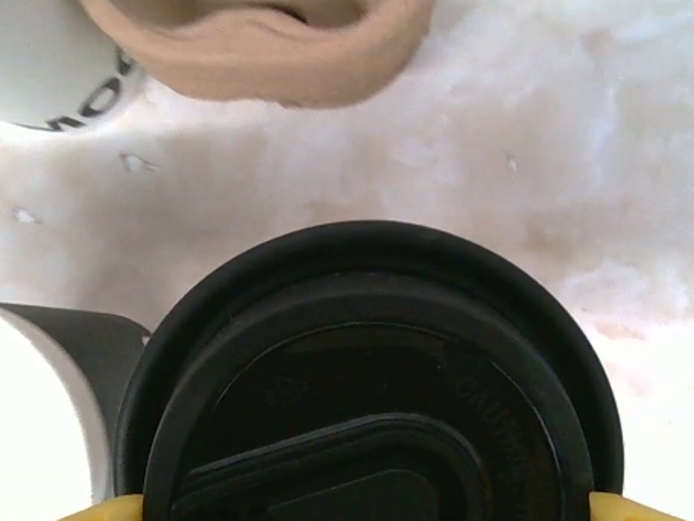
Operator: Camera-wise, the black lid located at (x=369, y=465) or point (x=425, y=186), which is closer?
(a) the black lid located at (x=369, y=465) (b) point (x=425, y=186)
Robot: (a) the black lid located at (x=369, y=465)
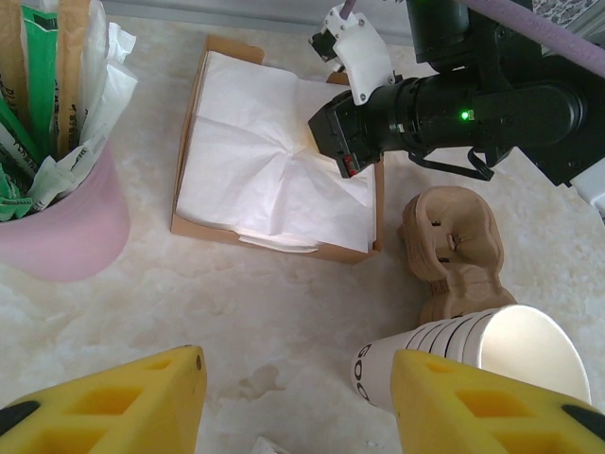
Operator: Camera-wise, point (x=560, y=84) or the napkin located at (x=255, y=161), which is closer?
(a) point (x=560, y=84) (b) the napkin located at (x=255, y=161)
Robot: (a) point (x=560, y=84)
